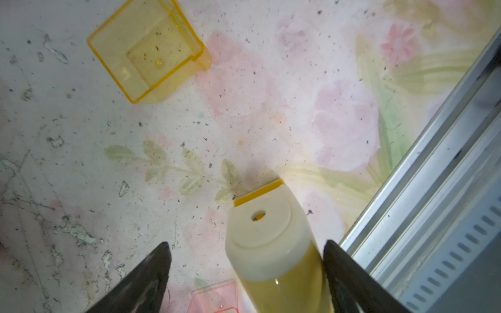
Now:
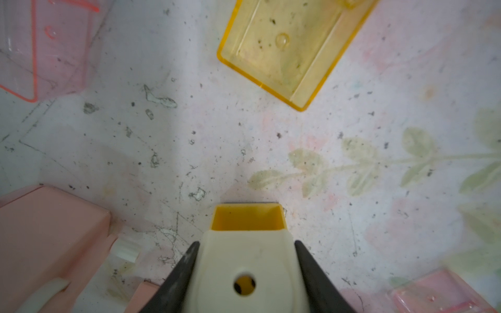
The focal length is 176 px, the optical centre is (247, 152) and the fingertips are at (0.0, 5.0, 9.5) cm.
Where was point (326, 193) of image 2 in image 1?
[163, 185]
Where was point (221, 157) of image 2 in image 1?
[89, 119]
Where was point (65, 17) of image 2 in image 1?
out of view
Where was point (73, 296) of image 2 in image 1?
out of view
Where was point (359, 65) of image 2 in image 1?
[203, 104]
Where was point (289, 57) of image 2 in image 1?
[162, 75]
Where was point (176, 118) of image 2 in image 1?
[63, 72]
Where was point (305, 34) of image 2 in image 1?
[174, 66]
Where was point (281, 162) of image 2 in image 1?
[136, 145]
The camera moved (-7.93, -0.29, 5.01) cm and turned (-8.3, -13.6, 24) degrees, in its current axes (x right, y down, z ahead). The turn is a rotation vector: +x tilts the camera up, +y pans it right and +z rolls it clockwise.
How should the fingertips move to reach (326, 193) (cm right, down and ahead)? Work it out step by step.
Match in image 1: (163, 185)
Lens distortion: small
With the camera's turn undone = (163, 185) rotated by (8.3, 13.6, -24) degrees = (224, 178)
Disparity in x = 224 − 326 = -102 px
Pixels from centre = 224 − 247 = -23 px
Depth = (focal length × move right − pixels from centre × move ahead) ÷ disparity = (176 × (-7.93) − (-23) × 5.01) ÷ (-102) = (-1395.68 − (-115.23)) ÷ (-102) = -1280.45 ÷ (-102) = 12.6 cm
Right of the camera = (x − centre x) × depth ÷ focal length = (326 − 247) × 12.6 ÷ 176 = 5.7 cm
Down from the camera = (y − centre y) × depth ÷ focal length = (193 − 152) × 12.6 ÷ 176 = 2.9 cm
Offset = (right, down, depth) − fingertips = (5.7, 2.9, 12.6) − (0.0, 5.0, 9.5) = (5.7, -2.1, 3.1) cm
Between the fingers? no
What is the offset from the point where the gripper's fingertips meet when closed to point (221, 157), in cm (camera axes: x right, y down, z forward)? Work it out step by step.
Match in image 1: (89, 119)
Lens distortion: small
With the camera's turn undone = (89, 119) rotated by (8.3, 13.6, -24) degrees = (146, 150)
Disparity in x = 146 − 221 = -75 px
Pixels from centre = 146 − 247 = -101 px
Depth = (focal length × move right − pixels from centre × move ahead) ÷ disparity = (176 × (-7.93) − (-101) × 5.01) ÷ (-75) = (-1395.68 − (-506.01)) ÷ (-75) = -889.67 ÷ (-75) = 11.9 cm
Right of the camera = (x − centre x) × depth ÷ focal length = (221 − 247) × 11.9 ÷ 176 = -1.8 cm
Down from the camera = (y − centre y) × depth ÷ focal length = (157 − 152) × 11.9 ÷ 176 = 0.3 cm
Offset = (right, down, depth) − fingertips = (-1.8, 0.3, 11.9) − (0.0, 5.0, 9.5) = (-1.8, -4.7, 2.4) cm
Between the fingers? no
